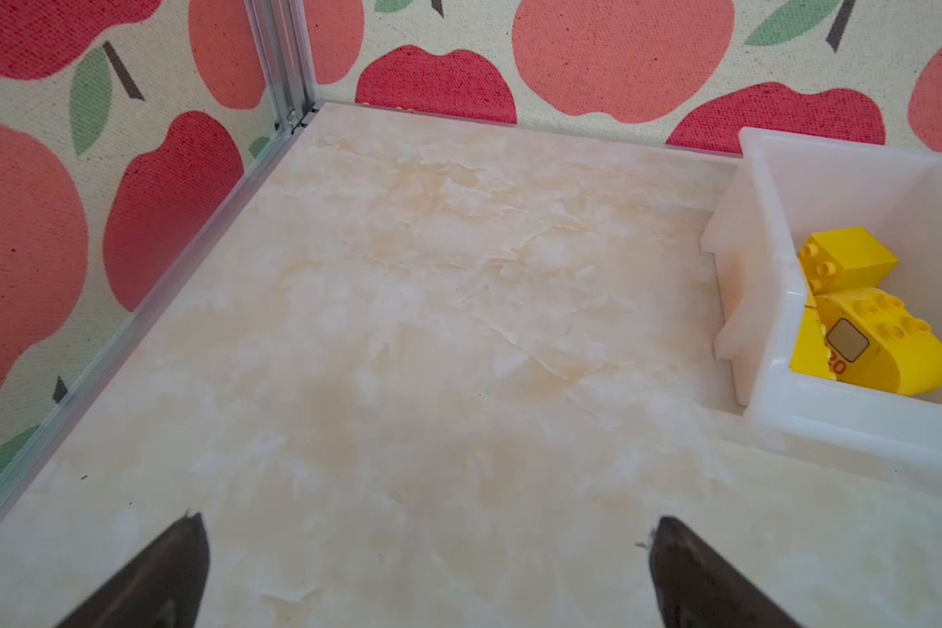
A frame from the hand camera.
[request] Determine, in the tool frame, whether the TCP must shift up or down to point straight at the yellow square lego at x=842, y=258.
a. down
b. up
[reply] a
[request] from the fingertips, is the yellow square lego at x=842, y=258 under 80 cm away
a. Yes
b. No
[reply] a
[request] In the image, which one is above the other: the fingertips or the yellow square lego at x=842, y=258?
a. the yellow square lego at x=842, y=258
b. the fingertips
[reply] a
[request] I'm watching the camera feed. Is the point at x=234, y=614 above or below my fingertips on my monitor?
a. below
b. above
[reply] a
